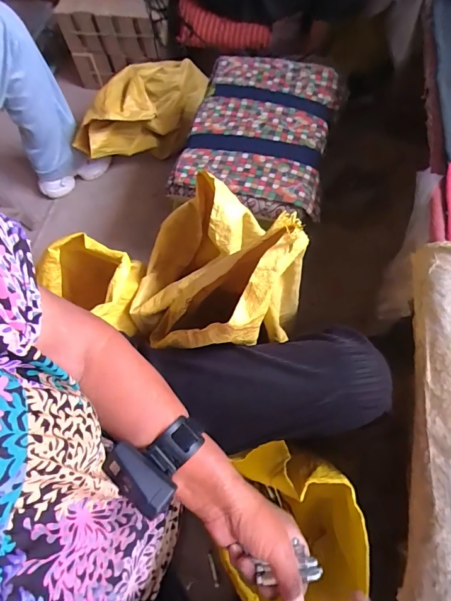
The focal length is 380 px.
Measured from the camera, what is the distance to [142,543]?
38.7 cm

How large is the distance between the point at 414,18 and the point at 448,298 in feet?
2.445

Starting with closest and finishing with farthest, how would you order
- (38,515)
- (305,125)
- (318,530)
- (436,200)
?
(38,515) → (436,200) → (318,530) → (305,125)

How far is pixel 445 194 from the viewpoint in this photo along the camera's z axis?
52.2cm

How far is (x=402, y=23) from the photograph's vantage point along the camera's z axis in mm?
890

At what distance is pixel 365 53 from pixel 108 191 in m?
0.947

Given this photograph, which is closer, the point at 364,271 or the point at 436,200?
the point at 436,200

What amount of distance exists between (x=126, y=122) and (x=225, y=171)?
0.441m

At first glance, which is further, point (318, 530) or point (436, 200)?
point (318, 530)

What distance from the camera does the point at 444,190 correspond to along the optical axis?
528 millimetres

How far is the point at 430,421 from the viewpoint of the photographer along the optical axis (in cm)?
42.6

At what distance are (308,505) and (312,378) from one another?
315 millimetres

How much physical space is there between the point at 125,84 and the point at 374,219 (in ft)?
2.533

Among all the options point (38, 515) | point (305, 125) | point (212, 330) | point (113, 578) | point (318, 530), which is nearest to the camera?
point (38, 515)

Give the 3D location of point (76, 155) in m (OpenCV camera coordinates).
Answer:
(-0.446, -0.435, 1.130)

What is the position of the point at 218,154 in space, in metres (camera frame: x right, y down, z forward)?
(-0.014, -0.311, 0.806)

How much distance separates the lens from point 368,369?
42.4 cm

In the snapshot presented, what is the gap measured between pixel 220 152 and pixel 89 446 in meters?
0.666

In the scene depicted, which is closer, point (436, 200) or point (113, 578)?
point (113, 578)

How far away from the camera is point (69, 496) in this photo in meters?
0.305

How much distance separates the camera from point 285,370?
0.440m

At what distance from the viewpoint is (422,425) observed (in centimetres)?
42.9

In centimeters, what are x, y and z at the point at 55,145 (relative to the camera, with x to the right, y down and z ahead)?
(-48.4, -44.3, 107.6)
